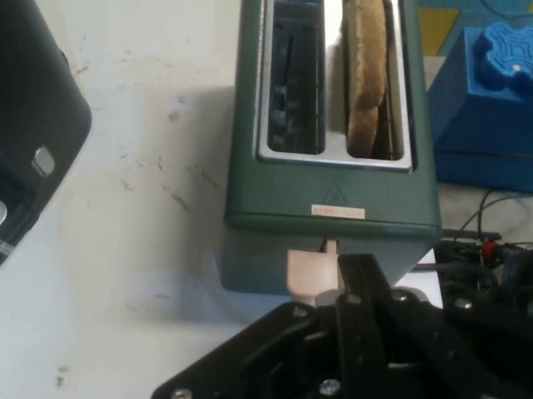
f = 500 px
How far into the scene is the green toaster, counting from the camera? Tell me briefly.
Approximately 28.6 cm.
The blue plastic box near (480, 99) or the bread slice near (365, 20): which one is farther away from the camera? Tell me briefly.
The blue plastic box is deeper.
